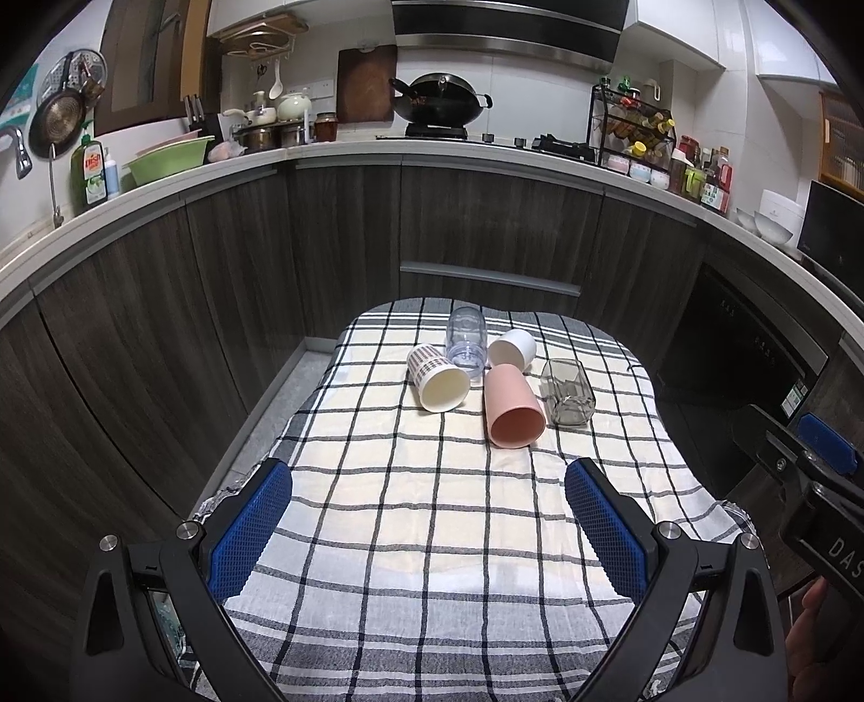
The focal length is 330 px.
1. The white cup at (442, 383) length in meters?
0.100m
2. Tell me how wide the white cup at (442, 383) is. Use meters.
0.064m
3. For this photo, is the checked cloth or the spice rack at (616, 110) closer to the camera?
The checked cloth
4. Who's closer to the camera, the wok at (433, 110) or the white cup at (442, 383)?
The white cup
